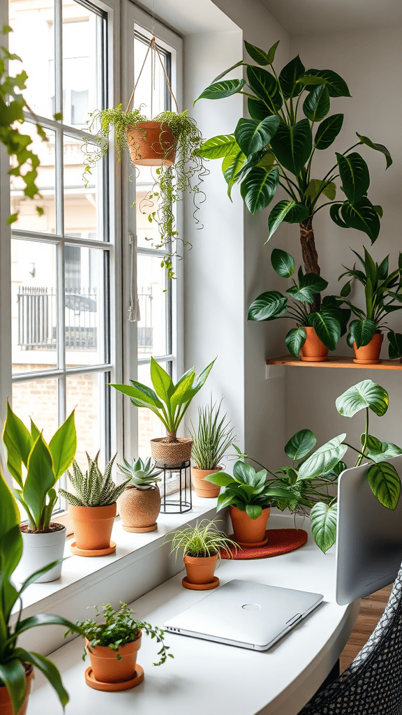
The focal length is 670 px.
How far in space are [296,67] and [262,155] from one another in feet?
1.16

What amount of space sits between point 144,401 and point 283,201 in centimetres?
102

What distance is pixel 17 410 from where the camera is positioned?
185cm

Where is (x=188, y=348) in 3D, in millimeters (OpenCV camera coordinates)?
(-55, -40, 2818)

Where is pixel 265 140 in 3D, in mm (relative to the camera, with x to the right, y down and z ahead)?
(220, -738, 2271)

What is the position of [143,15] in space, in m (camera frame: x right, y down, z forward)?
(-0.21, -1.23, 2.41)

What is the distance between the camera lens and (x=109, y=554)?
6.19 feet

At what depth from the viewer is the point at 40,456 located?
1559 mm

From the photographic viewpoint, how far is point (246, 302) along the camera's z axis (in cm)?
270

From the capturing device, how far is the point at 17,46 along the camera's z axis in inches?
71.9

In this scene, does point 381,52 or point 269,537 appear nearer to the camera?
point 269,537

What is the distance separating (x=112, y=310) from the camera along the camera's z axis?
7.54ft

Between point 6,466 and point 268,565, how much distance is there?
0.96 m

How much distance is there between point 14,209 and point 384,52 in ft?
7.06

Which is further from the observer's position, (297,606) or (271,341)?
(271,341)

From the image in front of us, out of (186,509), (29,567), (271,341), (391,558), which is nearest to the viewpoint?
(29,567)

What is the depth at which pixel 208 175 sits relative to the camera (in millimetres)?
2707

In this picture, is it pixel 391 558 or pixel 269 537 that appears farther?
pixel 269 537

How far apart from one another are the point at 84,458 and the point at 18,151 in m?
1.61

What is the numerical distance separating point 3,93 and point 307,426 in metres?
2.79

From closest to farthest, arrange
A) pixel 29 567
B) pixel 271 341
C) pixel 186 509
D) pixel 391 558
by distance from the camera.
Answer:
pixel 29 567 → pixel 391 558 → pixel 186 509 → pixel 271 341

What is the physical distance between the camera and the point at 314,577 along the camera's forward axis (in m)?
2.08

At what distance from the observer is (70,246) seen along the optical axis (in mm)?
2078
